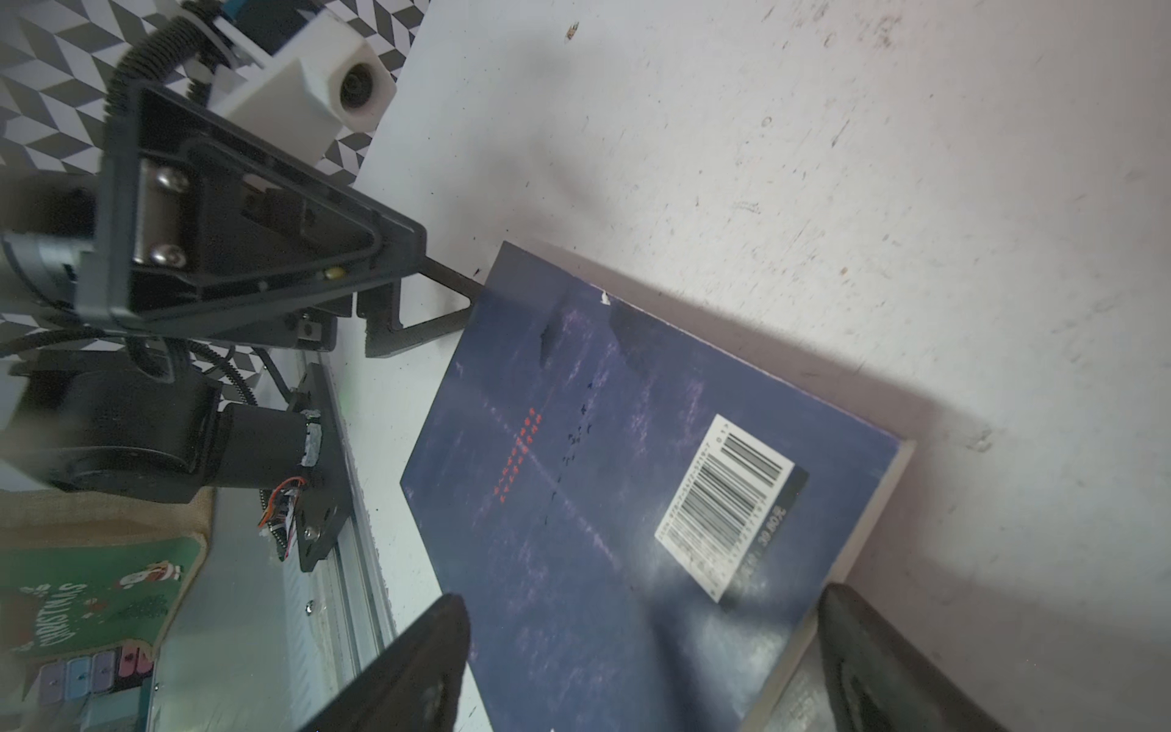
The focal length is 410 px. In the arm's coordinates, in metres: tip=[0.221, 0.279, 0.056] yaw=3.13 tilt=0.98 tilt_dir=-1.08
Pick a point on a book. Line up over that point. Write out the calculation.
Book: pixel (644, 499)
Spot straight below the gripper: (662, 600)
Gap right in the image: about -0.004 m
Gap up in the image: about 0.025 m
Image right, in the arm's axes = (cos(yaw), sin(yaw)) = (cos(3.13), sin(3.13)) = (-1.000, 0.012)
Image up, in the arm's axes = (-sin(yaw), cos(yaw)) = (-0.012, -1.000)
Move = gap right * image right + gap up * image up = -0.004 * (-1.000, 0.012) + 0.025 * (-0.012, -1.000) = (0.004, -0.025) m
New position = tip + move = (0.221, 0.279) + (0.004, -0.025) = (0.225, 0.254) m
Length of the move = sqrt(0.004^2 + (-0.025)^2) = 0.025 m
Lined up before moving (within 0.02 m)? 0.025 >= 0.02, so no
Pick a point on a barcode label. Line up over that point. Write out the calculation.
Barcode label: pixel (738, 474)
Spot straight below the gripper: (662, 600)
Gap right in the image: about 0.026 m
Gap up in the image: about 0.029 m
Image right, in the arm's axes = (cos(yaw), sin(yaw)) = (cos(3.13), sin(3.13)) = (-1.000, 0.012)
Image up, in the arm's axes = (-sin(yaw), cos(yaw)) = (-0.012, -1.000)
Move = gap right * image right + gap up * image up = 0.026 * (-1.000, 0.012) + 0.029 * (-0.012, -1.000) = (-0.026, -0.029) m
New position = tip + move = (0.221, 0.279) + (-0.026, -0.029) = (0.195, 0.250) m
Length of the move = sqrt((-0.026)^2 + (-0.029)^2) = 0.039 m
Lined up before moving (within 0.02 m)? 0.039 >= 0.02, so no
